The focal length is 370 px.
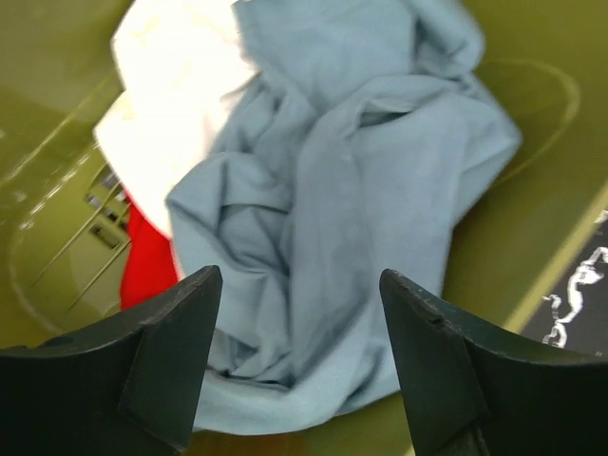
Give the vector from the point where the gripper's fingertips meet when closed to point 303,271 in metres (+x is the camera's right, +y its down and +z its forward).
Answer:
(0.001, 0.001, 0.038)

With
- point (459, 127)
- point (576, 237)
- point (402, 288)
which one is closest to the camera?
point (402, 288)

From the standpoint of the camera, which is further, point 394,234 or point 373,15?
point 373,15

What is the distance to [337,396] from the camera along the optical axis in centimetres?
17.3

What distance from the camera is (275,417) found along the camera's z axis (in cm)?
17.4

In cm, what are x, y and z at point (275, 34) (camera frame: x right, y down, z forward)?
(-1.8, -11.5, 21.5)

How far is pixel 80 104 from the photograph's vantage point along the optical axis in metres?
0.23

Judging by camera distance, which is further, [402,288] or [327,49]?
[327,49]

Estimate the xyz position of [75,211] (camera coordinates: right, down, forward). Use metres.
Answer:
(-0.169, -0.015, 0.270)

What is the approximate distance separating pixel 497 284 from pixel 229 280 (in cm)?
13.6

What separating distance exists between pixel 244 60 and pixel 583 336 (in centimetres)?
39.3

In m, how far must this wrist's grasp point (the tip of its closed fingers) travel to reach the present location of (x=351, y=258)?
0.04

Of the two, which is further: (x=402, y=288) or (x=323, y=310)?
(x=323, y=310)

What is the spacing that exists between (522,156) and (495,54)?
0.07 m

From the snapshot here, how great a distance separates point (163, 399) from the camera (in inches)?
3.75

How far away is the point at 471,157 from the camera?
0.21 meters

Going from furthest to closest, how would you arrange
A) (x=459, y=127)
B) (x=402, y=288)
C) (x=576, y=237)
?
(x=459, y=127)
(x=576, y=237)
(x=402, y=288)

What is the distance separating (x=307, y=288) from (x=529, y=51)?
19.1 cm

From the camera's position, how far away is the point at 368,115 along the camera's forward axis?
0.670 feet

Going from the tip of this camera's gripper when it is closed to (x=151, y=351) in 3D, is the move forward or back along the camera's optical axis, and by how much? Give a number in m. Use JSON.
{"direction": "back", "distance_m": 0.062}

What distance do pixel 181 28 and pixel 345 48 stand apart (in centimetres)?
9.4

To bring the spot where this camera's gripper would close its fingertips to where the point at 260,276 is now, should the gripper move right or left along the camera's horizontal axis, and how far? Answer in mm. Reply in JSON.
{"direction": "left", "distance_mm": 21}

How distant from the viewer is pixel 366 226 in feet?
0.62

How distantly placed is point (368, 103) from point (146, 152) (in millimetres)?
141

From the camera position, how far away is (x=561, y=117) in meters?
0.21

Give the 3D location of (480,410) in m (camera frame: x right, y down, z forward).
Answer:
(0.033, 0.034, 0.070)

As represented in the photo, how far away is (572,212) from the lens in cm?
17.7
